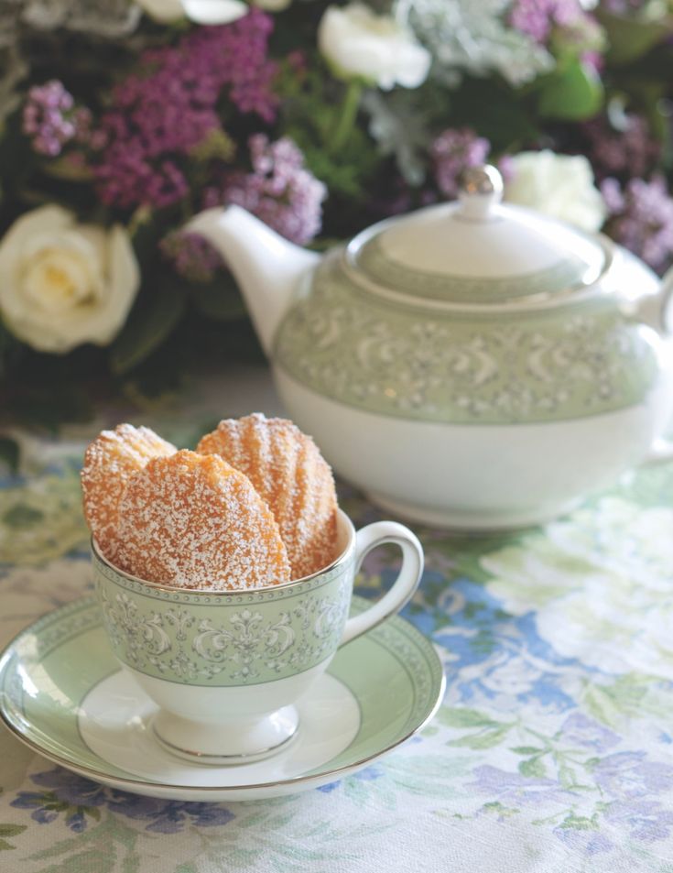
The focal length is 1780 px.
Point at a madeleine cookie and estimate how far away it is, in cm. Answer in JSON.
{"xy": [199, 527], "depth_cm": 56.2}
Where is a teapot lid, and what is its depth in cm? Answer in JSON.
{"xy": [477, 250], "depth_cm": 75.9}
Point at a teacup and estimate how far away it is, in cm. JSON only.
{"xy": [244, 645], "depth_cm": 56.5}
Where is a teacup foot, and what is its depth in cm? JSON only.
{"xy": [227, 737], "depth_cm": 59.5}
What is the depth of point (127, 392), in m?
0.915
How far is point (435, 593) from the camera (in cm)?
72.9
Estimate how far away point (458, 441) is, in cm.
73.8
